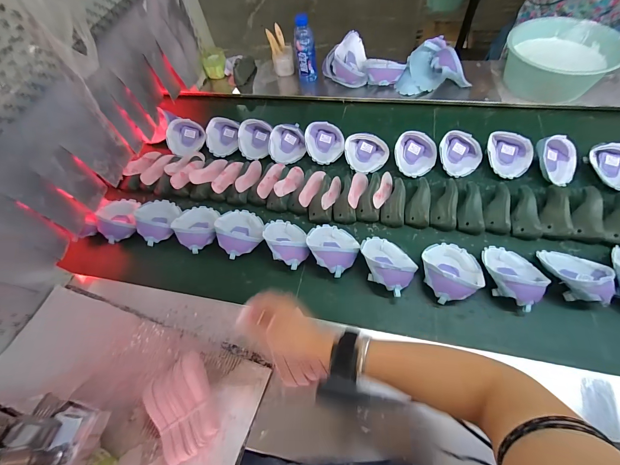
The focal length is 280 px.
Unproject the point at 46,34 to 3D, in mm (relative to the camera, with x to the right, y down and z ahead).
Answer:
(-556, -419, 602)

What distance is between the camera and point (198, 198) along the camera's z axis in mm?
841

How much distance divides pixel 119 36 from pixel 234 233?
64.5 cm

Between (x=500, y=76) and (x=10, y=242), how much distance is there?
1470mm

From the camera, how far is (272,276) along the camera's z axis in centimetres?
70.1

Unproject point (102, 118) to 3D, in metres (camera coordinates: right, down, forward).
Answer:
(-0.542, -0.298, 0.744)

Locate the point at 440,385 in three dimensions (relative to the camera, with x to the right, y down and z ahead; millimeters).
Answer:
(155, 180, 331)

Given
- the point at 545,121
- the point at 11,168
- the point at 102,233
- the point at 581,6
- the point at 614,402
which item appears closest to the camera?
the point at 614,402

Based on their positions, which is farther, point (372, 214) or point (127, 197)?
point (127, 197)

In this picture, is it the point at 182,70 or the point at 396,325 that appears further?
the point at 182,70

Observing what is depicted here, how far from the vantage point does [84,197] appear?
0.73 meters

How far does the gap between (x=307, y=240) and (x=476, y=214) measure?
43.0cm

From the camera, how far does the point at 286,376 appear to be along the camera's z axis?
0.50m

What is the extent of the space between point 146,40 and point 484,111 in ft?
3.63

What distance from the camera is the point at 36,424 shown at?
39.5 centimetres

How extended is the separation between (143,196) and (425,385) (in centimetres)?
90.9

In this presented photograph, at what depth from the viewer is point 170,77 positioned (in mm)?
984

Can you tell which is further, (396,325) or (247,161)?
(247,161)

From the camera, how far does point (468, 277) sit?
0.61m

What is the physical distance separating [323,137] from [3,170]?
2.462 ft

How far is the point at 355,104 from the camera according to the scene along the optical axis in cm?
101.3

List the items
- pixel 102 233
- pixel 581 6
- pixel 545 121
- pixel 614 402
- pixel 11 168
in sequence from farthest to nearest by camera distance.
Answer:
pixel 581 6 > pixel 545 121 > pixel 102 233 > pixel 11 168 > pixel 614 402

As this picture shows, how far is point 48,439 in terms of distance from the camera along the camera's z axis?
0.40m
